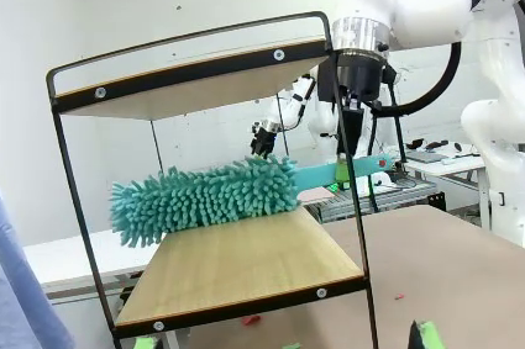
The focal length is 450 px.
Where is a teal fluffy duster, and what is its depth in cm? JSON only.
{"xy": [180, 200], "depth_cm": 61.9}
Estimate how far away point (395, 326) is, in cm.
55.6
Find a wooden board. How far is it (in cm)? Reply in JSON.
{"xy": [255, 260], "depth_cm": 42.2}
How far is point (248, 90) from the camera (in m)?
0.389
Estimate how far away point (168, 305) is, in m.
0.346
